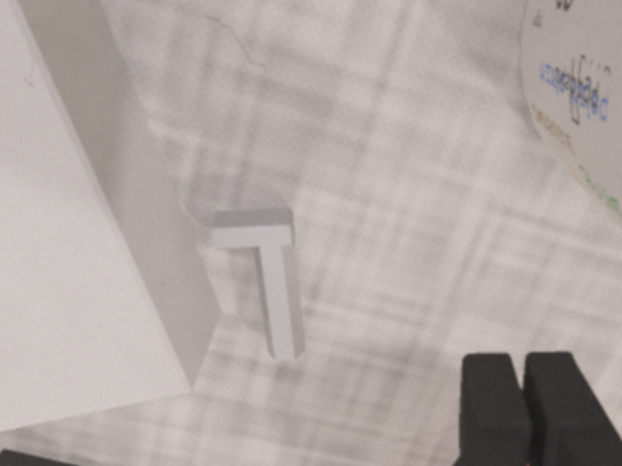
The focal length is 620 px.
Would the gripper still be short of the hex key after advancing 1 centimetre in the direction it points? (yes/no)
yes
Would the gripper still be short of the point at [338, 2] after advancing 2 centimetres in the direction it points? (yes/no)
yes
Would the gripper still be short of the point at [306, 324] after advancing 5.7 centimetres in the direction it points? (yes/no)
no
Find the gripper displacement, left-right and up-down in the camera view, that aligns it with the hex key.
left by 4.6 centimetres; up by 1.2 centimetres
Across and up/down, how far is the block seen at [45, 208] from where the TCP is pointing?
left by 7.4 centimetres; up by 3.6 centimetres
